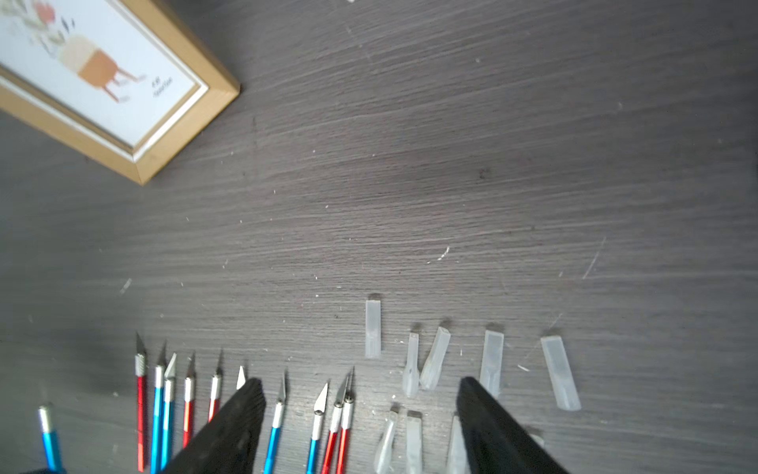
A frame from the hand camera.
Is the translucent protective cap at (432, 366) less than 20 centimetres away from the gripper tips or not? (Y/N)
Y.
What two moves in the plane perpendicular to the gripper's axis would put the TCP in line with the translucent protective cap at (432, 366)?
4.9 centimetres to the right, 8.2 centimetres down.
